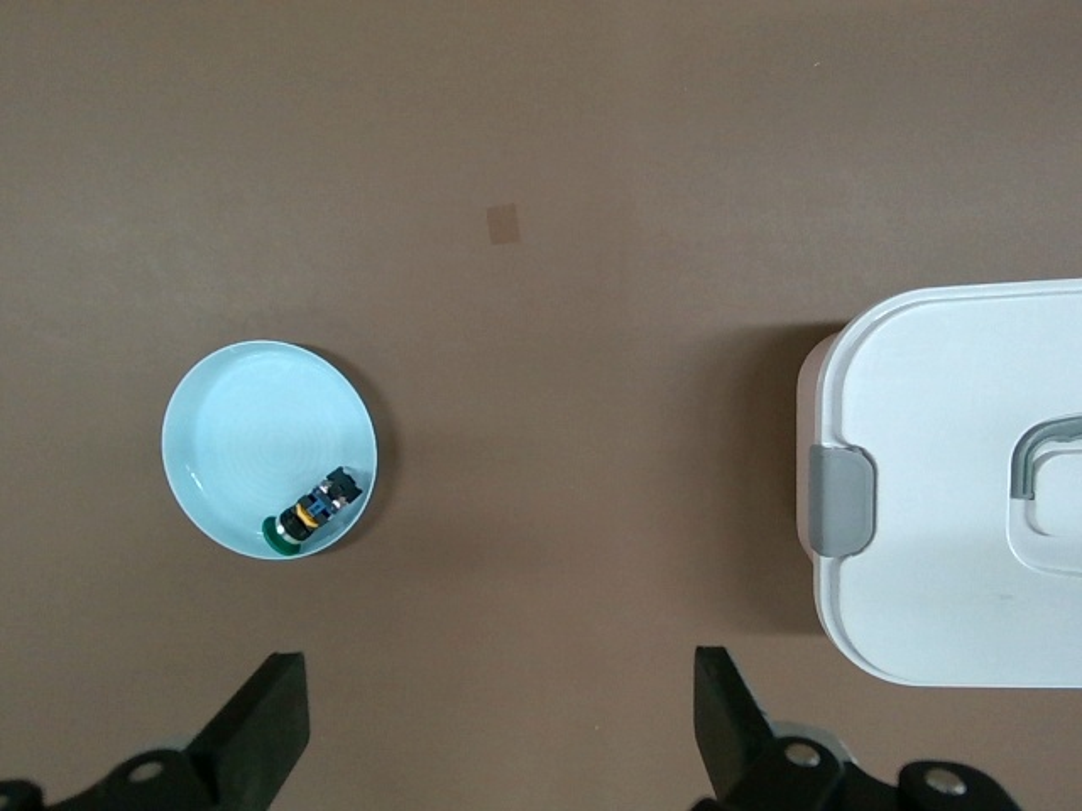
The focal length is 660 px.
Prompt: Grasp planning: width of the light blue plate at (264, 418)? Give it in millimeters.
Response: Somewhere near 185 millimeters.

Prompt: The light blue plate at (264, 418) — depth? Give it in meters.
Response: Somewhere near 0.554 meters.

